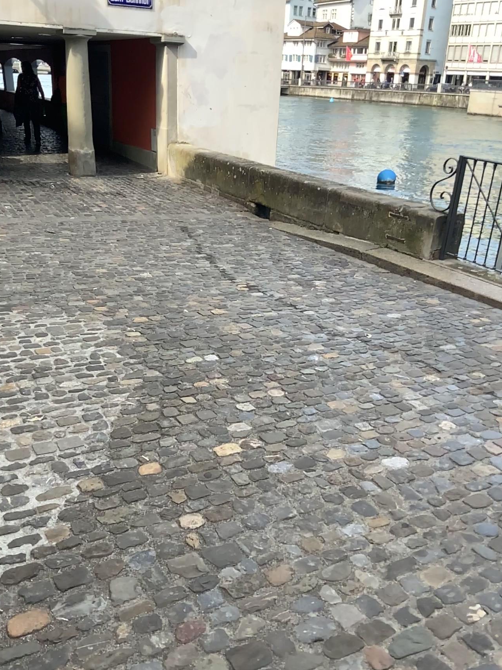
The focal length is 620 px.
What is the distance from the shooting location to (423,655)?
184 centimetres

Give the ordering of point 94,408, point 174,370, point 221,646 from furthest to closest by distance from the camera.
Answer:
point 174,370
point 94,408
point 221,646

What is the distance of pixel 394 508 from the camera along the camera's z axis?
2.51 meters

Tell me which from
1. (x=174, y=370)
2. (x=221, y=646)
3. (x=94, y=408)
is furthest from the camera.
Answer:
(x=174, y=370)

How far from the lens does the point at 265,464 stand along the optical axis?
2.73 m

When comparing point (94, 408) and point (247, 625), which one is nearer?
point (247, 625)

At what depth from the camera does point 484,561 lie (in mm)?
2252

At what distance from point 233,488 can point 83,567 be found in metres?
0.70

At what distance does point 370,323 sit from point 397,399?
1.27 meters

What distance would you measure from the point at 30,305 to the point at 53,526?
2452 millimetres

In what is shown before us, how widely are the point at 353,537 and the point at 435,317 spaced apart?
2.95m

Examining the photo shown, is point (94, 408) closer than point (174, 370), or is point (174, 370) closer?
point (94, 408)

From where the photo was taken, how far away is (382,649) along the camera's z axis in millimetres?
1857

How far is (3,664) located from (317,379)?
7.60ft

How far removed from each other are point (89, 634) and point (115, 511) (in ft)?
1.90

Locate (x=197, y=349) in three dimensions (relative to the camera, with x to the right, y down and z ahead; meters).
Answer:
(-0.34, 0.09, 3.92)

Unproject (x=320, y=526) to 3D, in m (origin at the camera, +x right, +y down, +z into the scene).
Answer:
(0.26, 0.72, 2.37)

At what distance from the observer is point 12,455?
2.65 metres

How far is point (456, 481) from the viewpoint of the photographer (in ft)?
8.97

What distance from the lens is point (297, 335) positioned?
14.1ft

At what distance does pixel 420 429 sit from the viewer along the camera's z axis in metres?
3.18

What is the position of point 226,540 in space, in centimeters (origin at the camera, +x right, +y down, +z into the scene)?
(-9, 74, 225)
